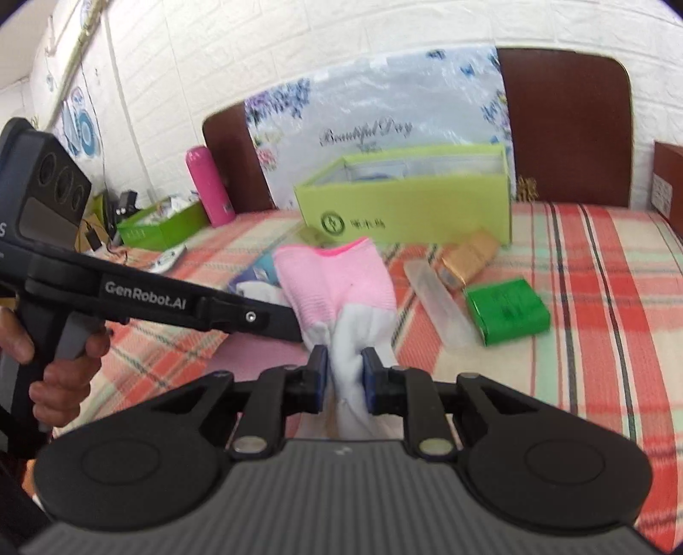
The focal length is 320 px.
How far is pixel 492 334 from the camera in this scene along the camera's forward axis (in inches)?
9.11

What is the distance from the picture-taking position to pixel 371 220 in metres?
0.40

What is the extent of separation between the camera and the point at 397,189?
359 millimetres

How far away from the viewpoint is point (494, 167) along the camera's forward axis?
42.4cm

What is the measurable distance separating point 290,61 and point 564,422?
2.106 feet

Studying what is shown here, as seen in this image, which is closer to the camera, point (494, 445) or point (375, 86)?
point (494, 445)

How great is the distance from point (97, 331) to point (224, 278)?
0.34 m

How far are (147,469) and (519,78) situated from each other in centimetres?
52.7

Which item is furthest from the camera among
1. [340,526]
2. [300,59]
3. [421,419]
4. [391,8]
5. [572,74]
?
[300,59]

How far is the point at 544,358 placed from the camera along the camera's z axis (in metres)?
0.21

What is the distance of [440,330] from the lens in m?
0.27

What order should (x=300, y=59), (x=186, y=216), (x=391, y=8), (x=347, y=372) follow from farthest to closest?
(x=186, y=216) → (x=300, y=59) → (x=391, y=8) → (x=347, y=372)

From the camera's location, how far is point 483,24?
32.8cm

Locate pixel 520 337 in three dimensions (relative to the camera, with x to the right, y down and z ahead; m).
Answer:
(0.150, 0.050, 0.235)

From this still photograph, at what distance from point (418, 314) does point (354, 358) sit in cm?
17.4

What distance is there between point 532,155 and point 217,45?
2.187 ft

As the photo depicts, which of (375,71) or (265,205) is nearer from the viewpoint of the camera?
(375,71)

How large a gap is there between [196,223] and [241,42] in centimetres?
43.3

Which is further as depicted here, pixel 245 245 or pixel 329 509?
pixel 245 245

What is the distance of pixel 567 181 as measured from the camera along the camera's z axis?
1.265 feet

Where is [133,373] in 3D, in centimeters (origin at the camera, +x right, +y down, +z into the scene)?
(-25.0, 11.4, 30.7)

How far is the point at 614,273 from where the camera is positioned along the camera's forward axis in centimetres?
24.9

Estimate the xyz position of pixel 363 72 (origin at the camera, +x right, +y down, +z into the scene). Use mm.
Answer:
(32, -333, 438)
